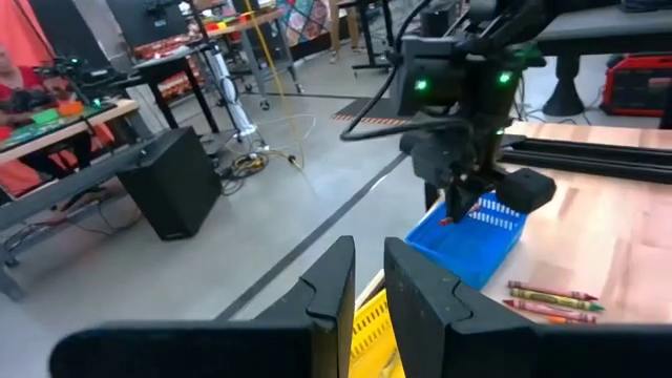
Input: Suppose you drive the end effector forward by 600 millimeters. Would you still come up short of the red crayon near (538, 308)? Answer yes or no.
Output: no
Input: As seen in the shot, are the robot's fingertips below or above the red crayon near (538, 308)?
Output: In the shot, the robot's fingertips are above the red crayon near (538, 308).
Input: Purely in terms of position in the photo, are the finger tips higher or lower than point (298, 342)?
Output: The finger tips are higher in the photo.
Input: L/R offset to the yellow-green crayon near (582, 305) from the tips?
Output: About 0.266 meters right.
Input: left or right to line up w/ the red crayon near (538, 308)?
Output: Going by the photo, right.
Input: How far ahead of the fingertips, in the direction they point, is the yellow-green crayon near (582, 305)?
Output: The yellow-green crayon near (582, 305) is 0.221 meters ahead.
